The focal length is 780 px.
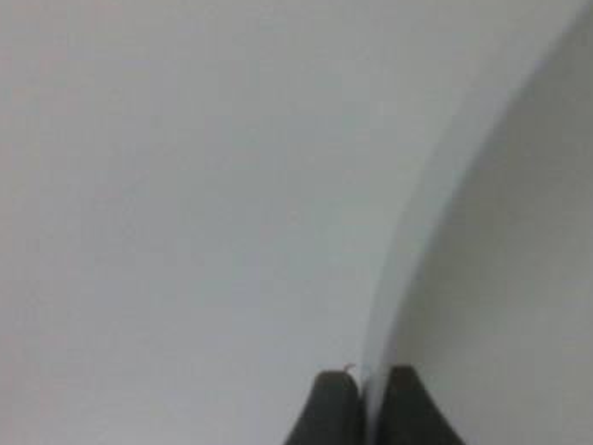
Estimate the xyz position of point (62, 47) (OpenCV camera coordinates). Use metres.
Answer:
(-0.064, -0.048, 0.220)

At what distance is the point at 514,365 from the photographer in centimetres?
13.2

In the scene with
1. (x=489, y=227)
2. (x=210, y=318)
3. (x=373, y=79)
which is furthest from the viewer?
(x=210, y=318)

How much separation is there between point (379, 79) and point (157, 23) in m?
0.063

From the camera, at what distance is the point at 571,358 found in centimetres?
13.3

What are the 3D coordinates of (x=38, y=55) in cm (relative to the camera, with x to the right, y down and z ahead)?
(-7.1, -4.6, 22.1)

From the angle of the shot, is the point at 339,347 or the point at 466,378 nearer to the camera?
the point at 466,378

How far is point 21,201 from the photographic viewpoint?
23.1cm

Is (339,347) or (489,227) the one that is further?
(339,347)

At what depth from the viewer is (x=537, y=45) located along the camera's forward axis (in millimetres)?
214

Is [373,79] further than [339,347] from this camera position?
No

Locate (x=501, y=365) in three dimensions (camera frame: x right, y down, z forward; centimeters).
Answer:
(3.5, 2.4, 13.2)

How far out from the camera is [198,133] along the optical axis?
22.3cm

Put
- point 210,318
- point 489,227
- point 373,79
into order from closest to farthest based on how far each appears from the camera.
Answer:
point 489,227 < point 373,79 < point 210,318

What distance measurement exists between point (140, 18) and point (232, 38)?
26 mm

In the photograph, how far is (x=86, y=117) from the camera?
223mm

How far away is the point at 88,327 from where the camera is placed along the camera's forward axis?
0.239 m

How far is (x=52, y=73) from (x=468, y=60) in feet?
0.378

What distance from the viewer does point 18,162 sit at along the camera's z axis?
0.229 m

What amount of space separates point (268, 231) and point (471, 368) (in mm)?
109

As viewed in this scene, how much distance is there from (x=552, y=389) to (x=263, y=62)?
121 millimetres

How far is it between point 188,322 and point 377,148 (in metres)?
0.078

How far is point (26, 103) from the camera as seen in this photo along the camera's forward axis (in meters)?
0.224
